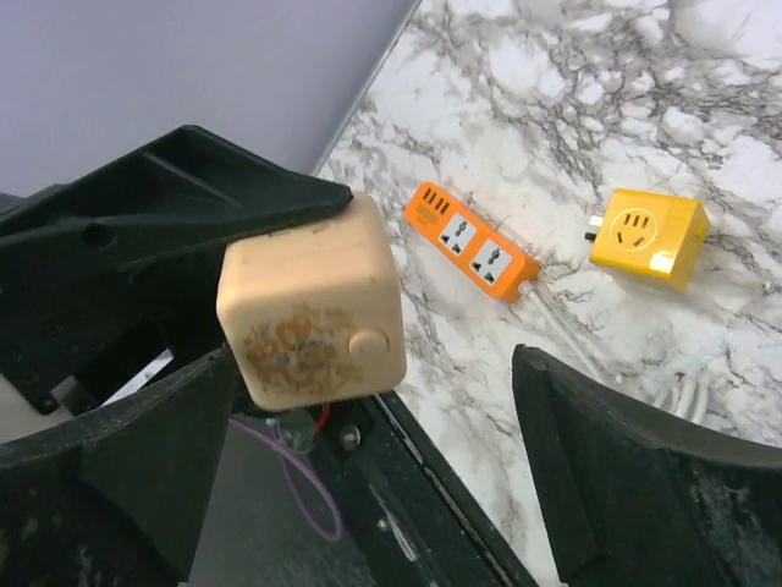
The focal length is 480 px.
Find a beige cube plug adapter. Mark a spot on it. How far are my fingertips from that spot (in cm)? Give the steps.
Where the fingertips would meet: pixel (375, 359), depth ≈ 14.9 cm
Beige cube plug adapter: pixel (310, 292), depth ≈ 14.3 cm
Forward = object depth − fingertip depth = 14.3 − 14.9 = -0.6 cm
Right of the fingertips ≈ -1.9 cm
Down from the fingertips ≈ -2.1 cm
Straight-line distance = √(forward² + right² + down²) = √((-0.6)² + (-1.9)² + (-2.1)²) = 2.9 cm
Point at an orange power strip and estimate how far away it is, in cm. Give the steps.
Location: (486, 257)
Edge pixels: (453, 262), (484, 223)
Size in pixels = √((484 − 453)² + (262 − 223)²) = 50 px
True size ≈ 4.8 cm
Depth = focal length × true size ÷ size in pixels = 480 × 4.8 ÷ 50 = 46.1 cm
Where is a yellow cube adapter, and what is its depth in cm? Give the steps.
Location: (650, 235)
Edge pixels: (592, 219), (700, 250)
Size in pixels = √((700 − 592)² + (250 − 219)²) = 112 px
True size ≈ 8.5 cm
Depth = focal length × true size ÷ size in pixels = 480 × 8.5 ÷ 112 = 36.4 cm
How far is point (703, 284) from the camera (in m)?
0.36
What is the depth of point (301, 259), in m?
0.15
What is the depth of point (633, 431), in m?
0.08
